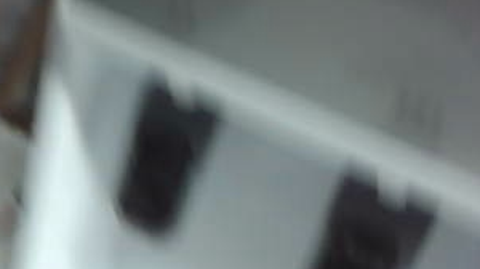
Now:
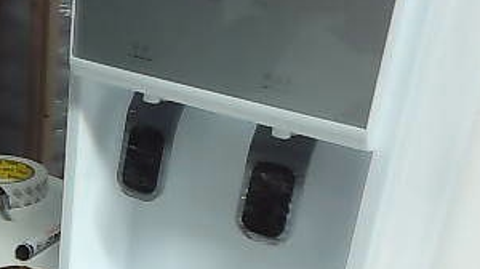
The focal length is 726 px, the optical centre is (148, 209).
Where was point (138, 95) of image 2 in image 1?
[162, 84]
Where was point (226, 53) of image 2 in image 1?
[334, 56]
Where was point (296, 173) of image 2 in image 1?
[401, 257]
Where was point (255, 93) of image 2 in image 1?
[371, 128]
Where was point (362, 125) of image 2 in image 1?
out of view
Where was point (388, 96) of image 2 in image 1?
out of view
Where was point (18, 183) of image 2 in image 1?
out of view
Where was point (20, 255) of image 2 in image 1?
out of view
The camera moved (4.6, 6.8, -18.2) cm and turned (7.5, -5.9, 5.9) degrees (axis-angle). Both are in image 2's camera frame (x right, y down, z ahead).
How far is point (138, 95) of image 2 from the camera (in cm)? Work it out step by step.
Same point in image 1: (162, 84)
Lens distortion: small
Corrected for the turn = (162, 84) rotated by (-7.5, 5.9, -5.9) degrees = (228, 175)
Shift in x = 228 - 138 = 90 px
Pixels from centre = 228 - 148 = 80 px
Depth = (focal length · move right - pixels from centre · move ahead) / shift = (726 · 4.6 - 80 · (-18.2)) / 90 = (3339.6 - (-1456)) / 90 = 4795.6 / 90 = 53.3 cm
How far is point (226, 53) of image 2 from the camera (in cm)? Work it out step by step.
Same point in image 1: (334, 56)
Lens distortion: small
Corrected for the turn = (334, 56) rotated by (-7.5, 5.9, -5.9) degrees = (399, 128)
Shift in x = 399 - 226 = 173 px
Pixels from centre = 399 - 148 = 251 px
Depth = (focal length · move right - pixels from centre · move ahead) / shift = (726 · 4.6 - 251 · (-18.2)) / 173 = (3339.6 - (-4568.2)) / 173 = 7907.8 / 173 = 45.7 cm
